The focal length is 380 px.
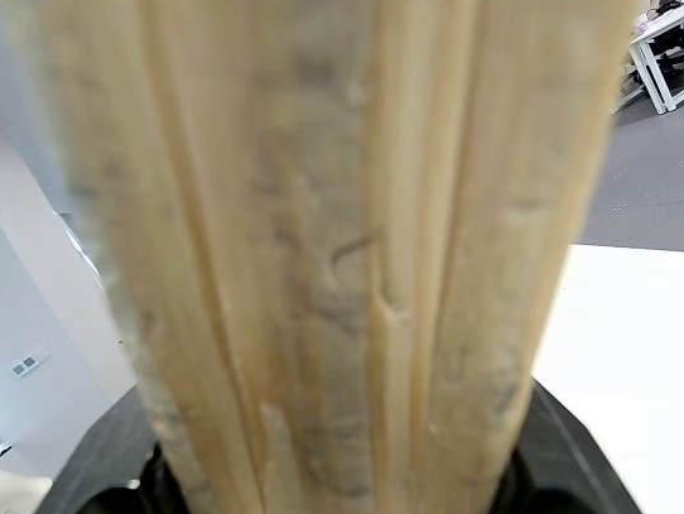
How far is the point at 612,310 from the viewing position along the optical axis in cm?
48.3

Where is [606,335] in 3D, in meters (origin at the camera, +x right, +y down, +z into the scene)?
(0.315, 0.094, 0.452)

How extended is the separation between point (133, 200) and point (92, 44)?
0.048 feet

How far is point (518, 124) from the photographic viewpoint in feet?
0.137

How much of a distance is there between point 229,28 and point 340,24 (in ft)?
0.034

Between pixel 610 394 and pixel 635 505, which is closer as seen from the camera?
pixel 635 505

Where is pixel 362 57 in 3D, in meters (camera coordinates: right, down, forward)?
(0.002, -0.019, 0.039)

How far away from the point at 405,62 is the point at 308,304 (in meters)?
0.028

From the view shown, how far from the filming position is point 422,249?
0.046 m

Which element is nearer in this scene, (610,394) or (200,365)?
(200,365)

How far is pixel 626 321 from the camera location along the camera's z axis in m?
0.454

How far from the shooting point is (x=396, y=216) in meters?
0.044

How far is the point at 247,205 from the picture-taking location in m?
0.044

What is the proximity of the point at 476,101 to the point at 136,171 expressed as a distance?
0.037 meters

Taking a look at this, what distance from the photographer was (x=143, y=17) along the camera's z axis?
38mm

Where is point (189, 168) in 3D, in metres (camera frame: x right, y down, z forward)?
(-0.017, -0.009, 0.043)

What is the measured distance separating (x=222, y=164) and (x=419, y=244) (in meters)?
0.024

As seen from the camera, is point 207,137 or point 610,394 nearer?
point 207,137

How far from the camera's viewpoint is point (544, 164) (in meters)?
0.043

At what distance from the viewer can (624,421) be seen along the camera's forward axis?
0.341m
